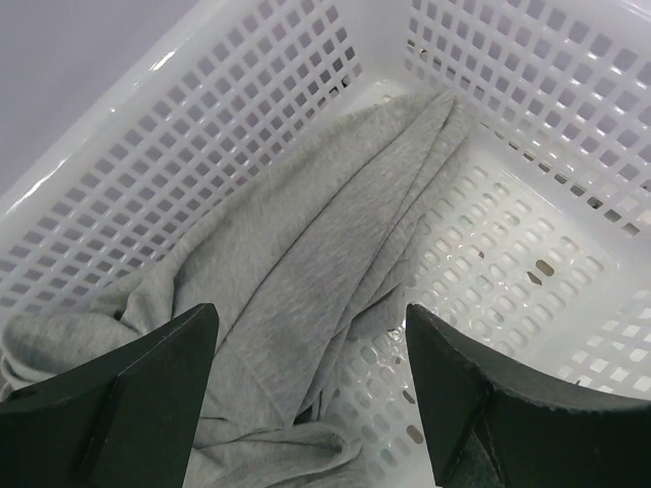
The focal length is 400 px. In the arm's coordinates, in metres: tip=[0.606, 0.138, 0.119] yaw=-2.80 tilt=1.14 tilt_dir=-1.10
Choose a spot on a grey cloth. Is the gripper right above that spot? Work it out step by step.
Grey cloth: pixel (299, 259)
Going straight down, the gripper lands at: (346, 327)
Offset right in the picture ~ -0.023 m
Offset up in the picture ~ 0.035 m
Picture right, in the arm's axes = (cos(yaw), sin(yaw)) = (cos(-2.80), sin(-2.80)) = (-0.942, -0.335)
Picture up, in the arm's axes = (-sin(yaw), cos(yaw)) = (0.335, -0.942)
Move = offset right * picture right + offset up * picture up = -0.023 * (-0.942, -0.335) + 0.035 * (0.335, -0.942) = (0.033, -0.025) m
Goal = tip + move = (0.606, 0.138) + (0.033, -0.025) = (0.639, 0.113) m
Distance to move = sqrt(0.033**2 + (-0.025)**2) = 0.041 m
Lined up (within 0.02 m)? 0.041 >= 0.02, so no
